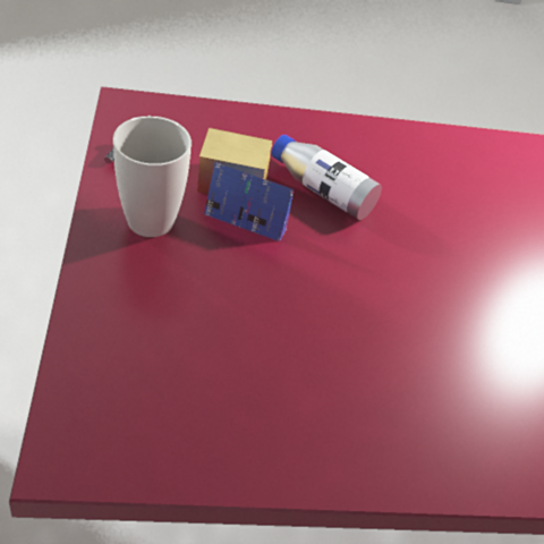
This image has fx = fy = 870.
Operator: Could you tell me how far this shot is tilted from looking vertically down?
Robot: About 43°.
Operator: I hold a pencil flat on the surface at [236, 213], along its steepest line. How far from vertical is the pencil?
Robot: About 18°.
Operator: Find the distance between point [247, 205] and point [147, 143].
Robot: About 12.1 cm.
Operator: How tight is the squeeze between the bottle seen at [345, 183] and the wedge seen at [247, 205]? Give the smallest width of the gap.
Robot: About 6.0 cm.
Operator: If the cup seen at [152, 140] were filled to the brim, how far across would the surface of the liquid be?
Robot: About 7.0 cm.
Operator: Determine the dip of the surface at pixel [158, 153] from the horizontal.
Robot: About 85°.
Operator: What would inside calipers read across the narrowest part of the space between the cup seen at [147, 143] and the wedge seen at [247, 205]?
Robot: About 3.3 cm.
